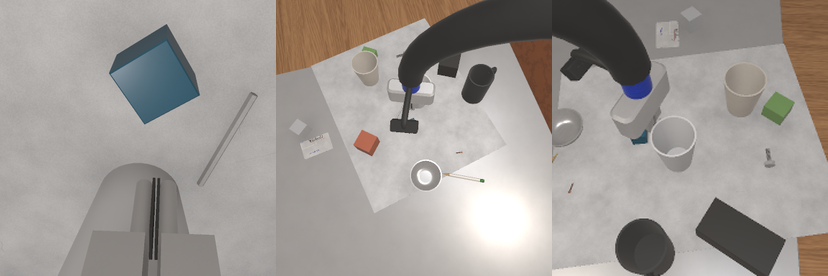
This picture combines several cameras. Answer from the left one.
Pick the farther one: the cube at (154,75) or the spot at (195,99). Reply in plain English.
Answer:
The spot at (195,99) sits farther back.
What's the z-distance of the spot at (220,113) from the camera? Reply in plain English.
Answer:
I'd say 7.4 inches.
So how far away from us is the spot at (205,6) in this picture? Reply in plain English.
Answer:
Around 6.3 inches.
